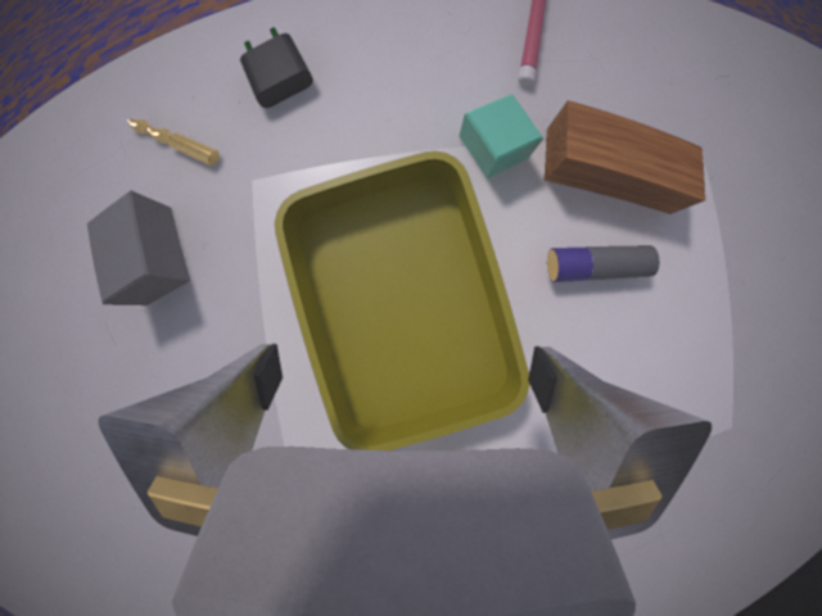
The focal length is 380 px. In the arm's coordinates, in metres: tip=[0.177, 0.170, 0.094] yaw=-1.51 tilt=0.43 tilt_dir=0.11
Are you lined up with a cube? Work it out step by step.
Cube: pixel (498, 135)
Spot straight below the gripper: (409, 343)
Error right in the image ~ 0.043 m
Error up in the image ~ 0.104 m
Image right, in the arm's axes = (cos(yaw), sin(yaw)) = (cos(-1.51), sin(-1.51)) = (0.061, -0.998)
Image up, in the arm's axes = (-sin(yaw), cos(yaw)) = (0.998, 0.061)
Move = error right * image right + error up * image up = 0.043 * (0.061, -0.998) + 0.104 * (0.998, 0.061) = (0.106, -0.037) m
Target = tip + move = (0.177, 0.170) + (0.106, -0.037) = (0.283, 0.133) m
Length of the move = sqrt(0.106**2 + (-0.037)**2) = 0.112 m
Lined up (within 0.02 m)? 0.112 >= 0.02, so no
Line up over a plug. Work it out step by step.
Plug: pixel (275, 69)
Spot straight below the gripper: (409, 343)
Error right in the image ~ -0.080 m
Error up in the image ~ 0.157 m
Image right, in the arm's axes = (cos(yaw), sin(yaw)) = (cos(-1.51), sin(-1.51)) = (0.061, -0.998)
Image up, in the arm's axes = (-sin(yaw), cos(yaw)) = (0.998, 0.061)
Move = error right * image right + error up * image up = -0.080 * (0.061, -0.998) + 0.157 * (0.998, 0.061) = (0.152, 0.089) m
Target = tip + move = (0.177, 0.170) + (0.152, 0.089) = (0.329, 0.259) m
Length of the move = sqrt(0.152**2 + 0.089**2) = 0.176 m
Lined up already (within 0.02 m)? 0.176 >= 0.02, so no
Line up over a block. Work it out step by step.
Block: pixel (623, 159)
Spot straight below the gripper: (409, 343)
Error right in the image ~ 0.109 m
Error up in the image ~ 0.096 m
Image right, in the arm's axes = (cos(yaw), sin(yaw)) = (cos(-1.51), sin(-1.51)) = (0.061, -0.998)
Image up, in the arm's axes = (-sin(yaw), cos(yaw)) = (0.998, 0.061)
Move = error right * image right + error up * image up = 0.109 * (0.061, -0.998) + 0.096 * (0.998, 0.061) = (0.102, -0.103) m
Target = tip + move = (0.177, 0.170) + (0.102, -0.103) = (0.279, 0.067) m
Length of the move = sqrt(0.102**2 + (-0.103)**2) = 0.145 m
Lined up already (within 0.02 m)? 0.145 >= 0.02, so no
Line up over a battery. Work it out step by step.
Battery: pixel (601, 262)
Spot straight below the gripper: (409, 343)
Error right in the image ~ 0.100 m
Error up in the image ~ 0.044 m
Image right, in the arm's axes = (cos(yaw), sin(yaw)) = (cos(-1.51), sin(-1.51)) = (0.061, -0.998)
Image up, in the arm's axes = (-sin(yaw), cos(yaw)) = (0.998, 0.061)
Move = error right * image right + error up * image up = 0.100 * (0.061, -0.998) + 0.044 * (0.998, 0.061) = (0.050, -0.097) m
Target = tip + move = (0.177, 0.170) + (0.050, -0.097) = (0.227, 0.073) m
Length of the move = sqrt(0.050**2 + (-0.097)**2) = 0.109 m
Lined up already (within 0.02 m)? 0.109 >= 0.02, so no
